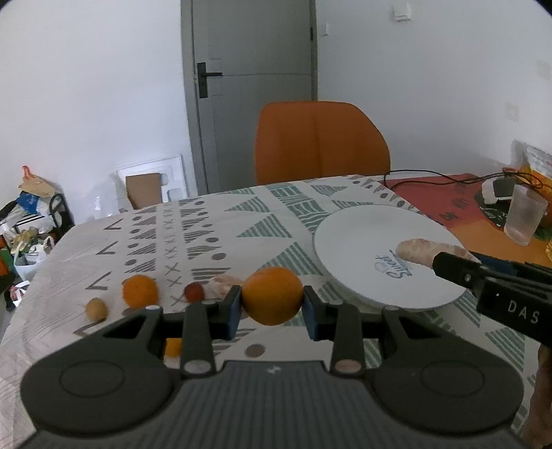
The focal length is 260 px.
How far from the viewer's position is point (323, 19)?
1.231m

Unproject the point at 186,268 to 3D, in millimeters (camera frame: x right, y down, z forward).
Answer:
(-108, 48, 306)

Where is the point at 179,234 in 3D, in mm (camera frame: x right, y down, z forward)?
(-147, 6, 381)

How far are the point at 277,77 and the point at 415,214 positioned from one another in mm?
1505

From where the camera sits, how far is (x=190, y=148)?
1539mm

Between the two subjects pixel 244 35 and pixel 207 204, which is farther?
pixel 244 35

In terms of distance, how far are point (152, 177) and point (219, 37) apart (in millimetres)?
991

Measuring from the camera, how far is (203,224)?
402mm

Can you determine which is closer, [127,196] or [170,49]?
[170,49]

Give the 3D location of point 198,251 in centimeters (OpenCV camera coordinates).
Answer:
(-10.1, 2.8, 33.2)

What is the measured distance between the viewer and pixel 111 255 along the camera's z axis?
33.8 centimetres

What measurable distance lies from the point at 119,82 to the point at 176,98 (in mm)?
400

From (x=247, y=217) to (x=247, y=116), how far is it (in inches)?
52.81

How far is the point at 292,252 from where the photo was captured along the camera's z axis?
0.335 m

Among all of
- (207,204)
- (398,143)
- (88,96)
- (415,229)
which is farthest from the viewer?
(88,96)

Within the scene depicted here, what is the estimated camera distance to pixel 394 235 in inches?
13.40

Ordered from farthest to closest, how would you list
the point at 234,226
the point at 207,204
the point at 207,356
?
the point at 207,204
the point at 234,226
the point at 207,356

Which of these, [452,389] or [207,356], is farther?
[207,356]

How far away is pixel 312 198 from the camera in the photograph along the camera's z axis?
1.544ft

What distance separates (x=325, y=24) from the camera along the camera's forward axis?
4.040ft

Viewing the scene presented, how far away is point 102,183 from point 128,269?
4.474ft

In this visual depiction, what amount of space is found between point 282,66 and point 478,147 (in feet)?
4.269

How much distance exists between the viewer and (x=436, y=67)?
26.90 inches
